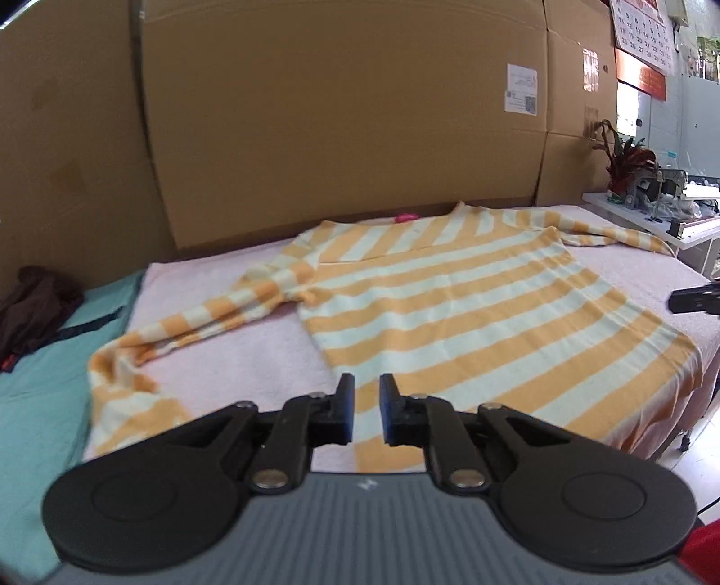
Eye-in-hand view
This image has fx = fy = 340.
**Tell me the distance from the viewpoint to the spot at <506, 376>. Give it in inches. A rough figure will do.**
9 in

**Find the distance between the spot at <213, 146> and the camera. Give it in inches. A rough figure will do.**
15 in

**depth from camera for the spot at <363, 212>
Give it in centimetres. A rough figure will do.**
52 cm

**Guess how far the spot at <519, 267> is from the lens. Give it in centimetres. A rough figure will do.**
38 cm

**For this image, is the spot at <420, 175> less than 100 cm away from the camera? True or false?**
true

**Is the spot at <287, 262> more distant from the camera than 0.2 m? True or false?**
true

